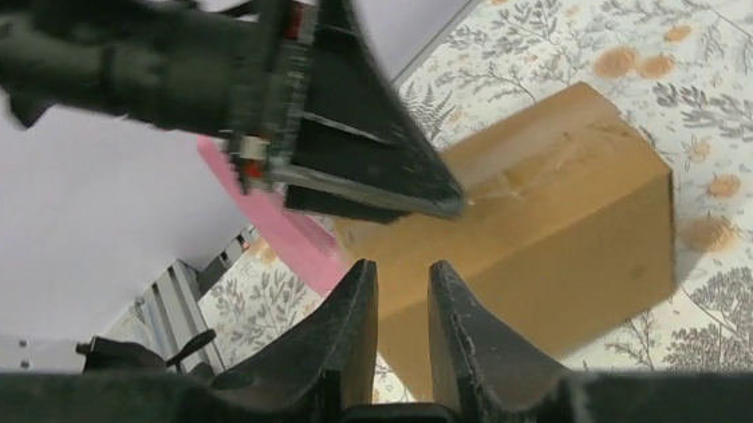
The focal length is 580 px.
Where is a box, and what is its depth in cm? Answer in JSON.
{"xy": [556, 246], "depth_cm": 30.6}
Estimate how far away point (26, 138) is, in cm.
61.7
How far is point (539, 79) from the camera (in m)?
0.567
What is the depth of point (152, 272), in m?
0.751
